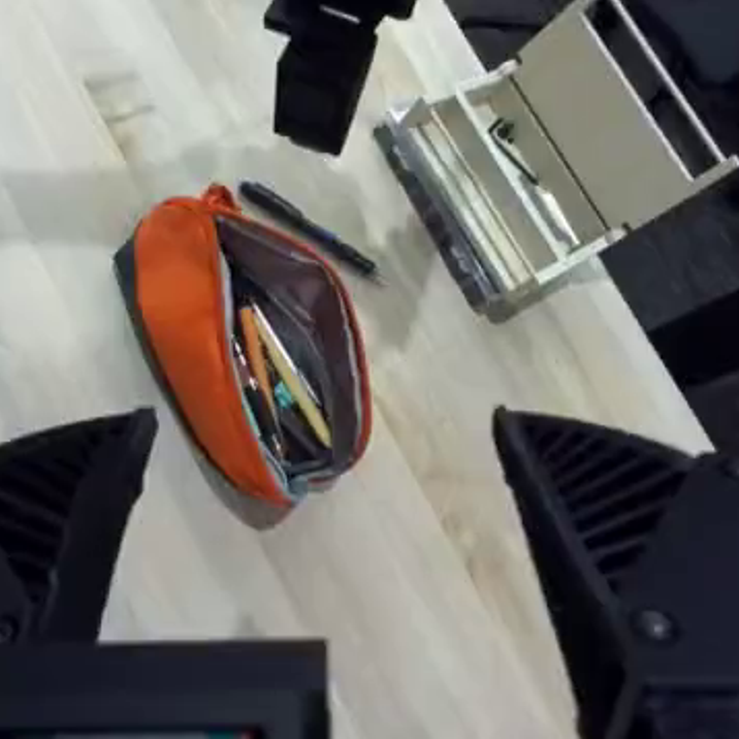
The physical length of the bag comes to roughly 21.3 centimeters.
